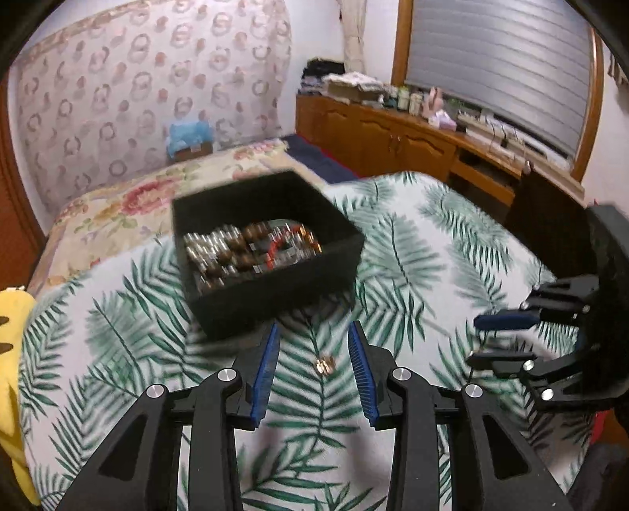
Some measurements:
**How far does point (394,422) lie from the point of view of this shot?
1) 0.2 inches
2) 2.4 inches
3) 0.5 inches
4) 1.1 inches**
2)

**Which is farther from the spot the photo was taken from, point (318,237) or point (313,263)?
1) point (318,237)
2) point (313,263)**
1)

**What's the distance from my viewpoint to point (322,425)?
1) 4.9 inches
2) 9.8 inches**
1)

